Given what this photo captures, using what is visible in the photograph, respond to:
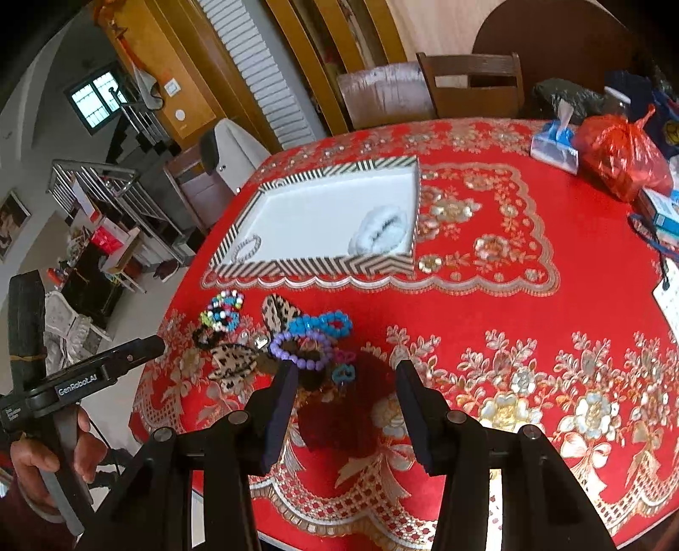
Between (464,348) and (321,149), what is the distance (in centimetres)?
59.6

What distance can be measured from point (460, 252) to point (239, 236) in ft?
1.24

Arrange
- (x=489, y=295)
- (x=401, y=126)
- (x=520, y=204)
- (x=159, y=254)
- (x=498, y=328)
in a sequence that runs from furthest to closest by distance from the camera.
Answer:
(x=159, y=254), (x=401, y=126), (x=520, y=204), (x=489, y=295), (x=498, y=328)

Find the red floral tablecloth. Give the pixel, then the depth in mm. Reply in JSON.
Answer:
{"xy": [509, 331], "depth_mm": 224}

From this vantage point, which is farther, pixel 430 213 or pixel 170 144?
pixel 170 144

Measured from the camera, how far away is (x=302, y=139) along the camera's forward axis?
1095 millimetres

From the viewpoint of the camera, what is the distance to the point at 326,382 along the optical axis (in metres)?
0.26

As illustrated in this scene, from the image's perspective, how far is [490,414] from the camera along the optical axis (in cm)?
19.1

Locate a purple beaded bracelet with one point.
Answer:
(299, 350)

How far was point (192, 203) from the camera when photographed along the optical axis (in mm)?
1014

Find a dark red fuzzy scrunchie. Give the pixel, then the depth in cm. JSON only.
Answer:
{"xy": [354, 407], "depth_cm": 23.9}

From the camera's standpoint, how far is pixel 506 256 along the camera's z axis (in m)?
0.27

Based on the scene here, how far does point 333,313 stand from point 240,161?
2.927ft

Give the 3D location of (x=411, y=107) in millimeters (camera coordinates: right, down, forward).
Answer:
(270, -758, 796)

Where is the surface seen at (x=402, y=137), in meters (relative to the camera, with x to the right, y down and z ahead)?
(0.138, -0.378, 0.510)

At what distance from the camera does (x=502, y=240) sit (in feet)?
0.92

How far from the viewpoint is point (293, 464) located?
0.731ft

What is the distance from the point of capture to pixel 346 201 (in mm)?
416

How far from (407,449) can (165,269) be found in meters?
2.72

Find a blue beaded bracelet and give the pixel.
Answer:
(322,324)

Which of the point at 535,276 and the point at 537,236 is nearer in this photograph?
the point at 535,276
